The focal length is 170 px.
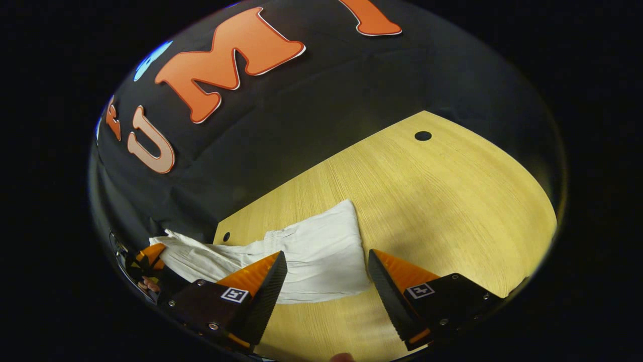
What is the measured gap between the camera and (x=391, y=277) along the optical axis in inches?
3.52

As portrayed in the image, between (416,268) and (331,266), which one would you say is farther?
(331,266)

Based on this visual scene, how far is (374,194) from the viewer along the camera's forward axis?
13.88 inches

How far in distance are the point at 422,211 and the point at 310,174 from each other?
1.232ft

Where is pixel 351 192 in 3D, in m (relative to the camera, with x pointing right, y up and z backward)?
(0.072, -0.021, -0.394)

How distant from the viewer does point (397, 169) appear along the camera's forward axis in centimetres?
36.3

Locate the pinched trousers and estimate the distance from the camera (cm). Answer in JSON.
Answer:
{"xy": [321, 251], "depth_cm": 29.8}

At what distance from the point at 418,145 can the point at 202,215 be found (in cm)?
93.4

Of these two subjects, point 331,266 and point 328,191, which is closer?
point 331,266

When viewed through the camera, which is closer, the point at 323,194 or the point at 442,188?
the point at 442,188

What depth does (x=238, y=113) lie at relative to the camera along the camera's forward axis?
1.103ft

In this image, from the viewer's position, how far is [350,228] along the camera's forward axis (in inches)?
11.87

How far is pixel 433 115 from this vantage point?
40.9 cm

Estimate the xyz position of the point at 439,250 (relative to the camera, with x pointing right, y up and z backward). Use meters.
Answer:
(0.196, -0.124, -0.196)

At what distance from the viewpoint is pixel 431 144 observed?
0.349m

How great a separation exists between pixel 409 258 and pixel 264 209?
1.583ft

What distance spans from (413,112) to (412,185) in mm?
341

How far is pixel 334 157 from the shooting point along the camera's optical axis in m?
0.528
